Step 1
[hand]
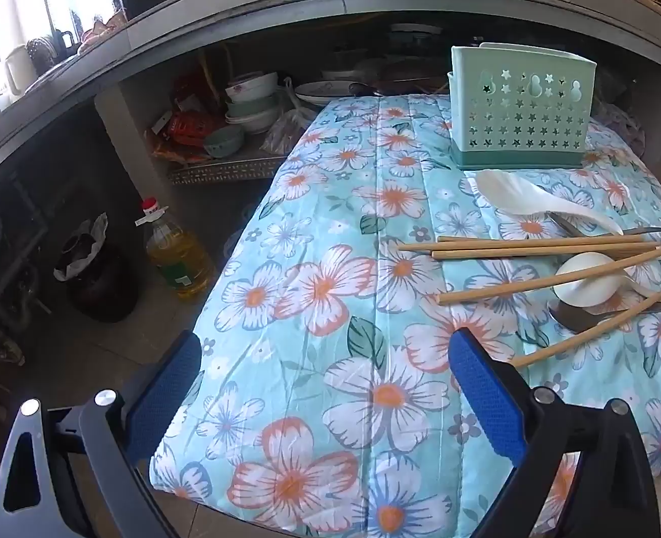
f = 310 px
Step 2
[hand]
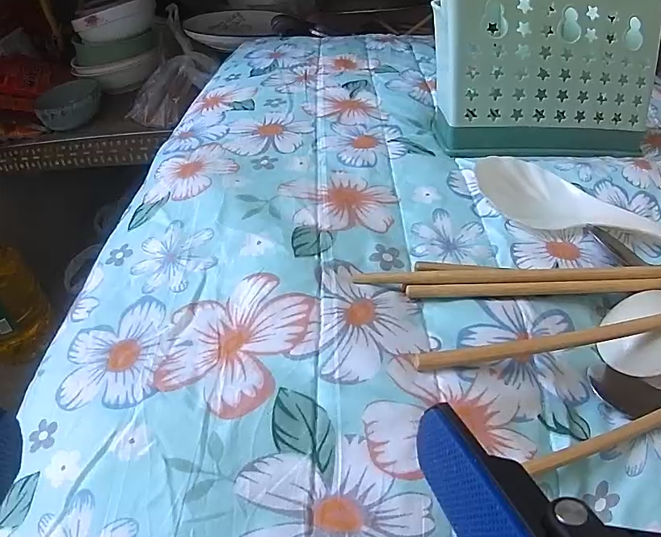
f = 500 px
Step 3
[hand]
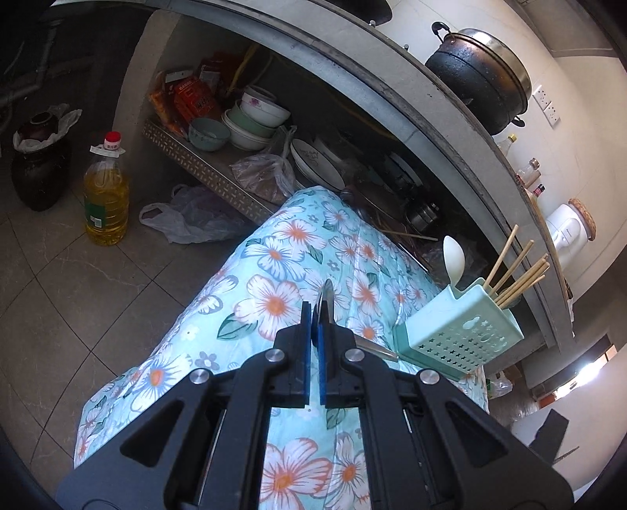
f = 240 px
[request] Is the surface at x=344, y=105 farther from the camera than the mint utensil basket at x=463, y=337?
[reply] Yep.
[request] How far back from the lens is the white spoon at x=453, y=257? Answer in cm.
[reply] 26.3 centimetres from the camera.
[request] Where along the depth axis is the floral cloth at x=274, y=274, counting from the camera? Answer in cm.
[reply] Around 23.6 centimetres.
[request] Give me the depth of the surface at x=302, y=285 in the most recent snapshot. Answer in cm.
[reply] Roughly 24.9 centimetres from the viewpoint.
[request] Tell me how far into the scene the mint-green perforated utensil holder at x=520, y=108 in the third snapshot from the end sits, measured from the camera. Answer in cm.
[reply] Depth: 25.7 centimetres.
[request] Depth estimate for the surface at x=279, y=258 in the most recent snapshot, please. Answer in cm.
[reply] The surface at x=279, y=258 in the most recent snapshot sits about 26.1 centimetres away.
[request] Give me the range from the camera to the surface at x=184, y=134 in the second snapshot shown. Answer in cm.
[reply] The depth is 37.6 centimetres.
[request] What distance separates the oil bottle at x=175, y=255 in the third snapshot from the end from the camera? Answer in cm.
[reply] Depth: 77.9 centimetres.
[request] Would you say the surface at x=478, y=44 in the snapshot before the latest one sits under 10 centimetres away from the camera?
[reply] Nope.
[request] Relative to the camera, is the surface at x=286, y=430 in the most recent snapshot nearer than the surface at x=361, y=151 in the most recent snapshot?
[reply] Yep.
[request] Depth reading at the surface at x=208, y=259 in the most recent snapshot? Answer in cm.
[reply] I'd say 76.1 centimetres.
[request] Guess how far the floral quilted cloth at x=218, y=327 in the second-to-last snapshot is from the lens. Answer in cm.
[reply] About 22.7 centimetres from the camera.
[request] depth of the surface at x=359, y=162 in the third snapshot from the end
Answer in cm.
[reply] The depth is 33.9 centimetres.
